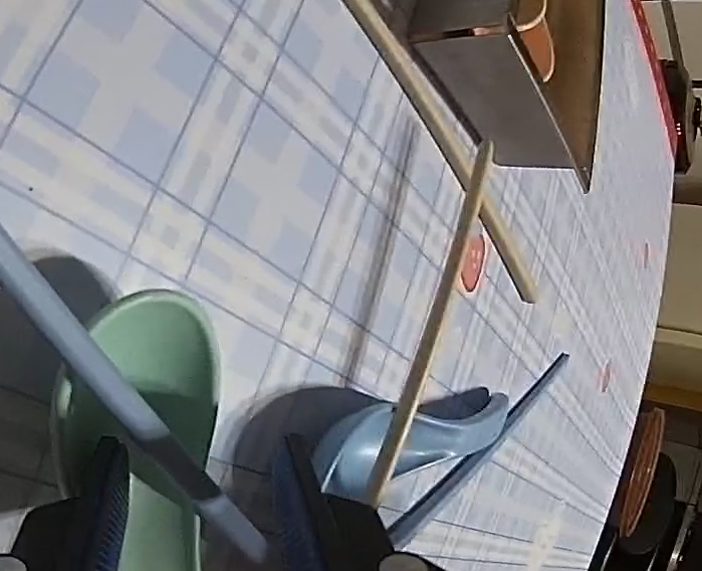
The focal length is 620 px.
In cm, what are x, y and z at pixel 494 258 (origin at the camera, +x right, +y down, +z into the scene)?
(6.2, -1.1, 26.0)

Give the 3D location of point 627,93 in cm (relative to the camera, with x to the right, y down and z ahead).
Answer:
(23.8, -15.6, 46.6)

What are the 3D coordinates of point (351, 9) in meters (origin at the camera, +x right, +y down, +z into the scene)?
(0.003, -0.080, 0.169)

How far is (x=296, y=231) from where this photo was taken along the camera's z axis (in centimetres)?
15.9

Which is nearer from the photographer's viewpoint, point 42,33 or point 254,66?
point 42,33

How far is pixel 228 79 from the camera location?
13.5 centimetres

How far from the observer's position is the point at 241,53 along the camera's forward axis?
0.137m

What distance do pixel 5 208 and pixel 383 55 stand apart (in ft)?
0.411

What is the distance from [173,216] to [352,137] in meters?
0.066

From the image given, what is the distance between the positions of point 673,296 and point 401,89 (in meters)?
1.872

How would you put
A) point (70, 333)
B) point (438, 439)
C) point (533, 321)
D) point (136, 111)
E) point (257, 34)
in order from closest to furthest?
point (70, 333) < point (136, 111) < point (257, 34) < point (438, 439) < point (533, 321)

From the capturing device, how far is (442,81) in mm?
204

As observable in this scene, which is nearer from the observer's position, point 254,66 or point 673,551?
point 254,66

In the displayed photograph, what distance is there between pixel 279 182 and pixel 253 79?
0.026 m

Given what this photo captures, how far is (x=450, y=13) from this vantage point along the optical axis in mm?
175

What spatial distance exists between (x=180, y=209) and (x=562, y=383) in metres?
0.303

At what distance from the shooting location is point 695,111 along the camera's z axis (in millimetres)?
1279

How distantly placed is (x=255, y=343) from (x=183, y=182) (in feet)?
0.147

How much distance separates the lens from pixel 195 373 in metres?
0.123

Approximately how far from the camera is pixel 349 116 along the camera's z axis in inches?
6.78

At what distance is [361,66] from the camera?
0.573 feet

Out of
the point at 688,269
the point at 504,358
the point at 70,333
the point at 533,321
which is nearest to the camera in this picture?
the point at 70,333

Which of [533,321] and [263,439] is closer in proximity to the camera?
[263,439]
